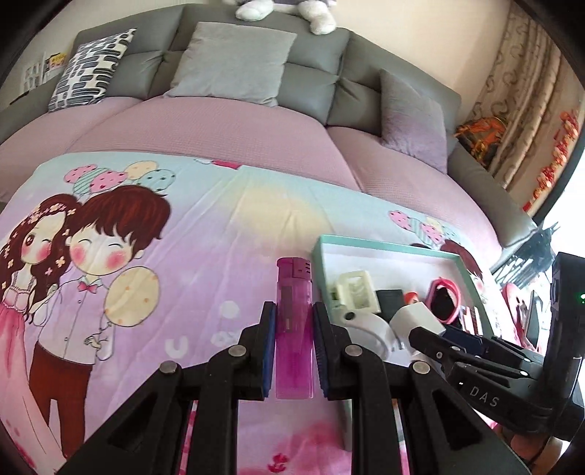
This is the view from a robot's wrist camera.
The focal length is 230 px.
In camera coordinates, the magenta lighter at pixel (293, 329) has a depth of 11.1 centimetres.
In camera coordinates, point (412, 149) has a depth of 75.5 centimetres.
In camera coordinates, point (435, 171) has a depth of 79.5 centimetres.
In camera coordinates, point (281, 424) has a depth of 14.4 centimetres.
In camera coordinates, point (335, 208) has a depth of 34.8 centimetres.
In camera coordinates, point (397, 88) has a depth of 68.5 centimetres.
